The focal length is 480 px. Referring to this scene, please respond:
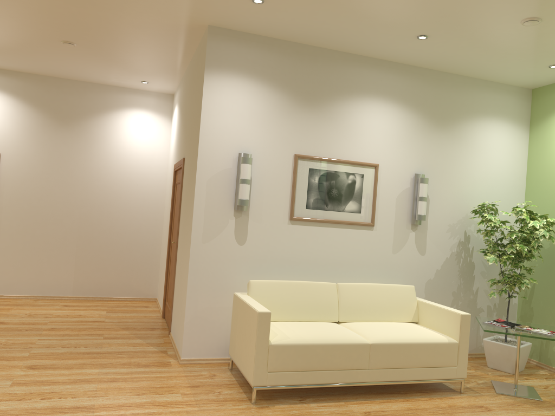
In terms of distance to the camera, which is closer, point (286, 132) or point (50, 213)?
point (286, 132)

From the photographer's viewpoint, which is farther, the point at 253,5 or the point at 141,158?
the point at 141,158

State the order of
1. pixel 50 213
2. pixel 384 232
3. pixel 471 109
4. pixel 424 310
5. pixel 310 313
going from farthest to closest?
pixel 50 213
pixel 471 109
pixel 384 232
pixel 424 310
pixel 310 313

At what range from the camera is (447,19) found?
4.21 metres

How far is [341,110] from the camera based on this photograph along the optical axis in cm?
522

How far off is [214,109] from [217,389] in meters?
2.62

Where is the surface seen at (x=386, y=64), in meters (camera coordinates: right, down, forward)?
(1.22, -1.61, 5.39)

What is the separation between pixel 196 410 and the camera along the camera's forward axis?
143 inches

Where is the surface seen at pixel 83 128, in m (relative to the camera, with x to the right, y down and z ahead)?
(-2.98, -1.22, 7.38)

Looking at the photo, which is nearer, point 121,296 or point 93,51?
point 93,51

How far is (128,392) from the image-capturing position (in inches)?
152

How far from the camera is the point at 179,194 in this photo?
595 cm

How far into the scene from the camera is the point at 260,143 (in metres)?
4.94

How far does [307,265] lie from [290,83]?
1.92 m

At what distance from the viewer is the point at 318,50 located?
513 centimetres

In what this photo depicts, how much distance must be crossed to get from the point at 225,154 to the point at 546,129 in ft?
12.8

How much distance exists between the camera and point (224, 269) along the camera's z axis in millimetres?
4826

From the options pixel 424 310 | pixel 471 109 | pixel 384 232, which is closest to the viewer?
pixel 424 310

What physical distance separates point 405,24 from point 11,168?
5.86 meters

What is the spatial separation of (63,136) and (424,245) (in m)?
5.46

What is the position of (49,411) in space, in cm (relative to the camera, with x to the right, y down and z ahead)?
(-162, 145, 343)

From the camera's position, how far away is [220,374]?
176 inches

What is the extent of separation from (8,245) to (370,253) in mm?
5281
